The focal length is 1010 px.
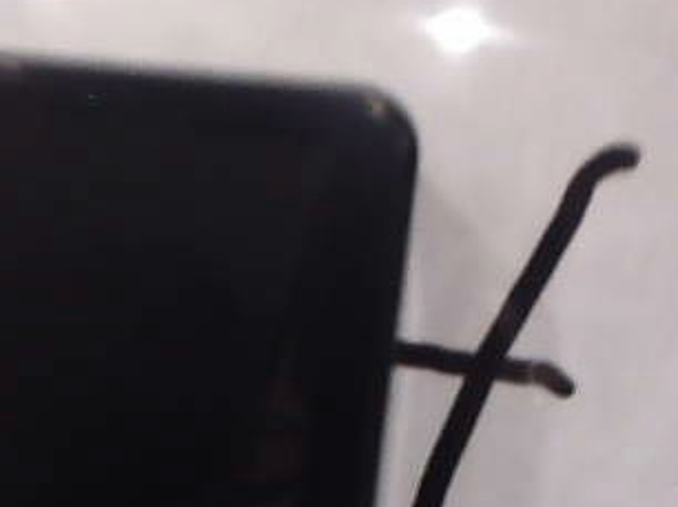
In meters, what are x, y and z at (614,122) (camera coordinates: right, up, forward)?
(0.029, 0.014, 0.114)

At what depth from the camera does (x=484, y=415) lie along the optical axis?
0.11 metres

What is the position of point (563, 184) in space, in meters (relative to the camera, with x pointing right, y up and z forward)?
(0.024, 0.007, 0.114)

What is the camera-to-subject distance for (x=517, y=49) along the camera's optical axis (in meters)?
0.12

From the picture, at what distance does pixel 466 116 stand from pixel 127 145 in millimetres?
40

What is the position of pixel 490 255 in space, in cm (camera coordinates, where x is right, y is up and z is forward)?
(1.6, 0.0, 11.4)

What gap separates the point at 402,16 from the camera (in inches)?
4.59

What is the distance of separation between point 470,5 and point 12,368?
0.06 m

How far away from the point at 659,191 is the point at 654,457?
0.03 metres

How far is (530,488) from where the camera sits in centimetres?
11.1

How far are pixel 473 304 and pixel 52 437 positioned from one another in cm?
4.8

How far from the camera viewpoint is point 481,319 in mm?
113

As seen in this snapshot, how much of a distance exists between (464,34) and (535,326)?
3.3 cm

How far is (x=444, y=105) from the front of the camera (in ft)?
0.38

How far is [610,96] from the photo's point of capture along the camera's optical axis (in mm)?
114

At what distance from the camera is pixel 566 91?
115 millimetres

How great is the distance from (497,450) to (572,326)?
0.051 ft

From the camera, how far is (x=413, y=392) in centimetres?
11.3
